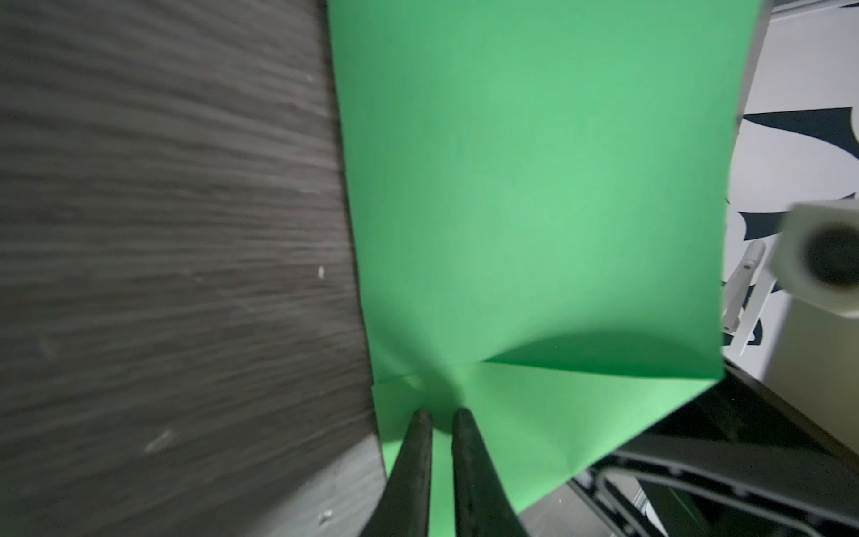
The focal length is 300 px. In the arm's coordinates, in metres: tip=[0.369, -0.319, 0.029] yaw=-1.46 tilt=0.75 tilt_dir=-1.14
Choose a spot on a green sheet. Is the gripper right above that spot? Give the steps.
Green sheet: pixel (541, 124)
Where the gripper would land: (411, 408)
Error right in the image ~ 0.013 m
Error up in the image ~ 0.083 m
Image right, in the arm's axes = (cos(yaw), sin(yaw)) = (cos(-1.46), sin(-1.46)) = (0.111, -0.994)
Image up, in the arm's axes = (-sin(yaw), cos(yaw)) = (0.994, 0.111)
Move = error right * image right + error up * image up = 0.013 * (0.111, -0.994) + 0.083 * (0.994, 0.111) = (0.084, -0.004) m
Goal = tip + move = (0.369, -0.319) + (0.084, -0.004) = (0.453, -0.323) m
Distance to move = sqrt(0.084**2 + (-0.004)**2) = 0.084 m
Lined up (within 0.02 m)? 0.084 >= 0.02, so no
